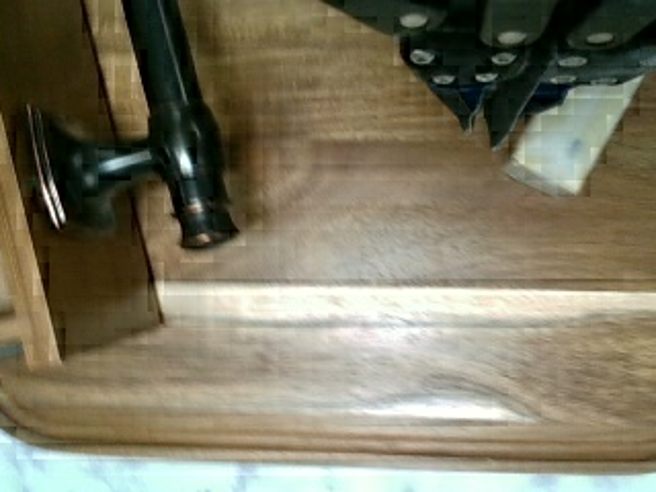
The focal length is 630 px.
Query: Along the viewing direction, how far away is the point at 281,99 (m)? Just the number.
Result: 0.317
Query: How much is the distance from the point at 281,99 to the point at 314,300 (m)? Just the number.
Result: 0.102
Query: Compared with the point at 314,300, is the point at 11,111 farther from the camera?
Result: No.
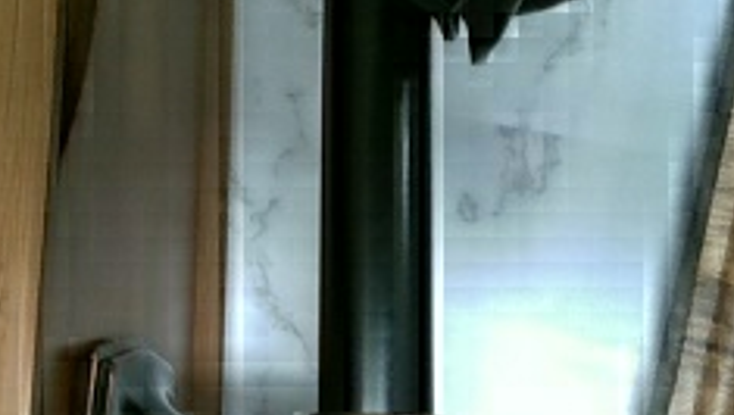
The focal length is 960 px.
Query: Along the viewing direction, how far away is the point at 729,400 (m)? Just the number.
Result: 0.236
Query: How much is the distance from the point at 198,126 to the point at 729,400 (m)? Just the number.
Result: 0.144
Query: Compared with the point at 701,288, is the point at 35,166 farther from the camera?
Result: No.
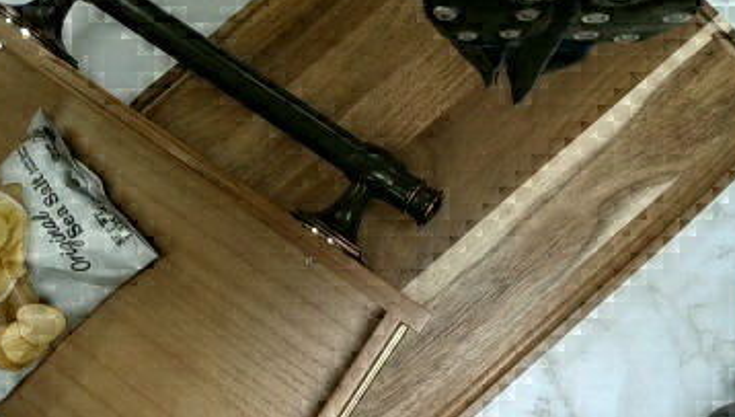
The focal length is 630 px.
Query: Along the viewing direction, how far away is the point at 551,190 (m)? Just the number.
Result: 0.425
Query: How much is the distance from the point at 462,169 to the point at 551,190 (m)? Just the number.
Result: 0.061
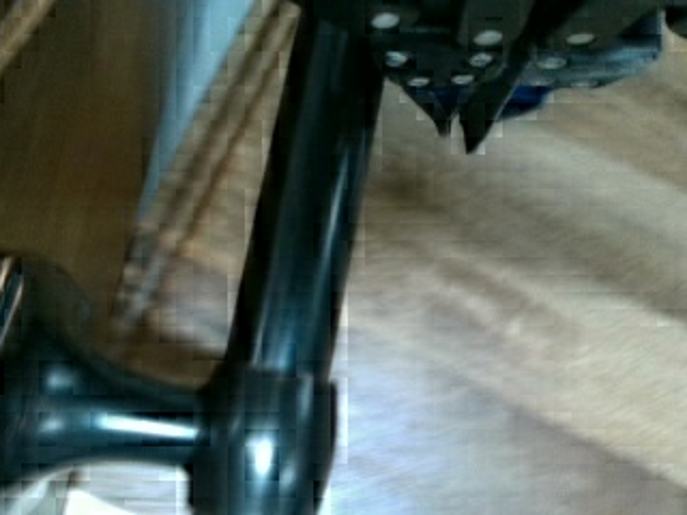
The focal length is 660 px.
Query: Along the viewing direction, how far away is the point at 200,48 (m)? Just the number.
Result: 0.212
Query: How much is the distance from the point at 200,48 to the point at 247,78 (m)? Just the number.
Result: 0.018
